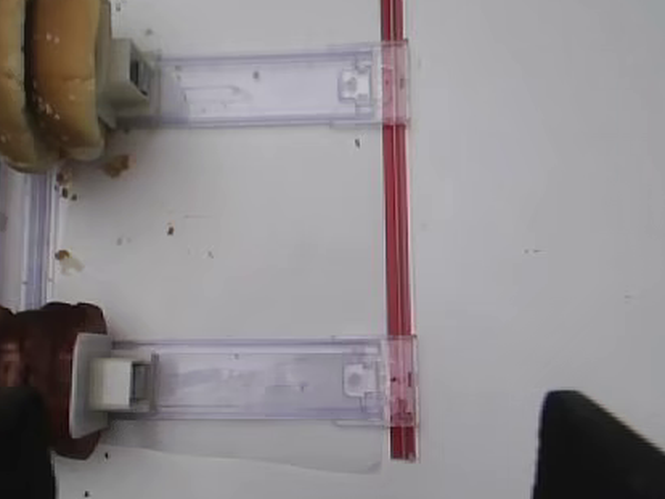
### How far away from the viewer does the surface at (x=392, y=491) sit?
The camera is 0.339 m from the surface at (x=392, y=491).

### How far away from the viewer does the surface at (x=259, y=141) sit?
The camera is 0.360 m from the surface at (x=259, y=141).

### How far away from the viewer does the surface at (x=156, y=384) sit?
The camera is 0.346 m from the surface at (x=156, y=384).

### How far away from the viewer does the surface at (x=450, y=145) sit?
The camera is 0.358 m from the surface at (x=450, y=145).

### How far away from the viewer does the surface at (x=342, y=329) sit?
The camera is 0.348 m from the surface at (x=342, y=329).

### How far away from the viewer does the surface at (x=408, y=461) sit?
The camera is 0.340 m from the surface at (x=408, y=461).

